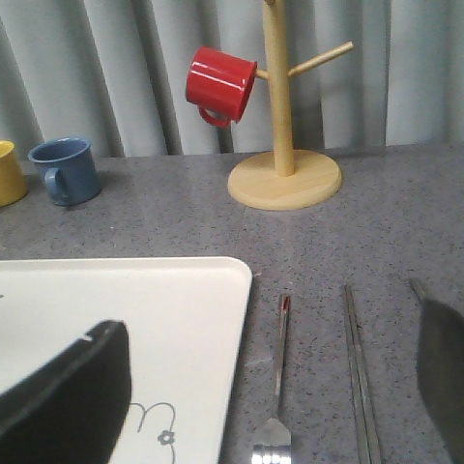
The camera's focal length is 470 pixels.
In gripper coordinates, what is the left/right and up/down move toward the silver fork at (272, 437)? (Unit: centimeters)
left by 0.1 centimeters and down by 17.7 centimeters

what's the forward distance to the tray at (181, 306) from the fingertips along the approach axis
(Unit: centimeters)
around 27.9 centimeters

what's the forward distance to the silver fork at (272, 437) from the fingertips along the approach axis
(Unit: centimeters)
around 15.2 centimeters

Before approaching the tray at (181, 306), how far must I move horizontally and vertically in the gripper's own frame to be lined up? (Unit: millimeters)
left by 83 millimeters and down by 154 millimeters

